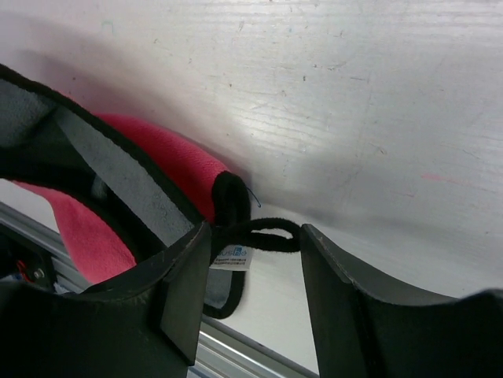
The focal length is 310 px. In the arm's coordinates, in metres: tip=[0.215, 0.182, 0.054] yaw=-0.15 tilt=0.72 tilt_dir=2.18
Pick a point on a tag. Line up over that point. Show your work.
Tag: at (234, 257)
Going straight down, the gripper lands at: (294, 199)
Offset right in the image ≈ -0.036 m
Offset up in the image ≈ -0.045 m
Image right, in the arm's axes = (cos(yaw), sin(yaw)) = (cos(-0.15), sin(-0.15)) = (0.989, -0.149)
Image up, in the arm's axes = (-sin(yaw), cos(yaw)) = (0.149, 0.989)
Move = offset right × image right + offset up × image up = -0.036 × (0.989, -0.149) + (-0.045) × (0.149, 0.989) = (-0.042, -0.039) m
Goal = tip + move = (0.215, 0.182) + (-0.042, -0.039) = (0.173, 0.143) m
Distance to move = √((-0.042)² + (-0.039)²) = 0.057 m
Already lined up (within 0.02 m)? 0.057 ≥ 0.02, so no
